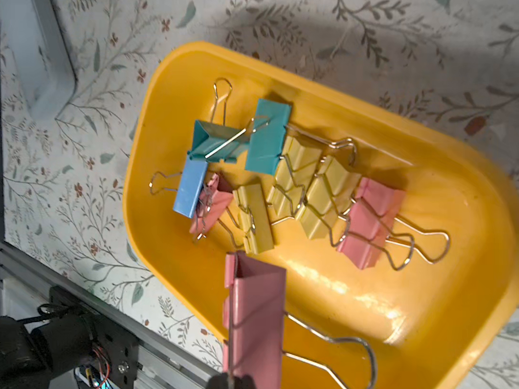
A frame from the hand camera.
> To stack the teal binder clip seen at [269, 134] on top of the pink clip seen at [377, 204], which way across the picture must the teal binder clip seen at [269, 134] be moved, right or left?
Right.
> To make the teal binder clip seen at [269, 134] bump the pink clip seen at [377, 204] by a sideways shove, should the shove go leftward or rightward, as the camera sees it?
Rightward.
